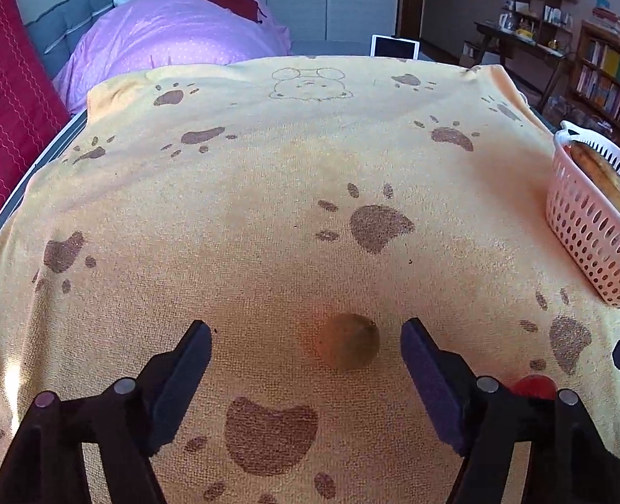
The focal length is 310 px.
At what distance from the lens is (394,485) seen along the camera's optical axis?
10.5 centimetres

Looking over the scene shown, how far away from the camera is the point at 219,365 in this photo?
14.1cm

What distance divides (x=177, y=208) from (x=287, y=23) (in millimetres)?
3675

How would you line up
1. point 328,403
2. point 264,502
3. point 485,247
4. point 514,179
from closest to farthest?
1. point 264,502
2. point 328,403
3. point 485,247
4. point 514,179

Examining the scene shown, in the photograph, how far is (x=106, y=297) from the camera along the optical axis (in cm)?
16.1

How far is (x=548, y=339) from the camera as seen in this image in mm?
145

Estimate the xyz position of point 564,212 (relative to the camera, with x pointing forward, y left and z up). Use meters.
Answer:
(0.171, -0.191, 0.028)

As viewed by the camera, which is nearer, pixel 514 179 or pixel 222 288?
pixel 222 288

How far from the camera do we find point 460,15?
2.794 m

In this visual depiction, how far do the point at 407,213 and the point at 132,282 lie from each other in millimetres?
188

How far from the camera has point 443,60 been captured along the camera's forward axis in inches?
125.69

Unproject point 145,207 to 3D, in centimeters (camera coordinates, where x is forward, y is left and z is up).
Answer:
(20.4, 12.2, 3.2)

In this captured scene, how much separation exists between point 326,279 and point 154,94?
0.354m

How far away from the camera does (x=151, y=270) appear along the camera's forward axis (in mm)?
174

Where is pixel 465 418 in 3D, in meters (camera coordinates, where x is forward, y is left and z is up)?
(0.062, -0.039, -0.042)

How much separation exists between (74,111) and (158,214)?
114.9 centimetres

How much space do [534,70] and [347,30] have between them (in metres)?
2.121

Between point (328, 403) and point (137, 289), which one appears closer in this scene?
point (328, 403)

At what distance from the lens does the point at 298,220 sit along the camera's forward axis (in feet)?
0.656

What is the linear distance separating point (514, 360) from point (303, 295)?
0.426 feet

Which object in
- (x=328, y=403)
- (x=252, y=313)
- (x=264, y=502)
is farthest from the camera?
(x=252, y=313)

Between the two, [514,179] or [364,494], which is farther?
[514,179]

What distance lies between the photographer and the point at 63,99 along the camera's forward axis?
0.803 m
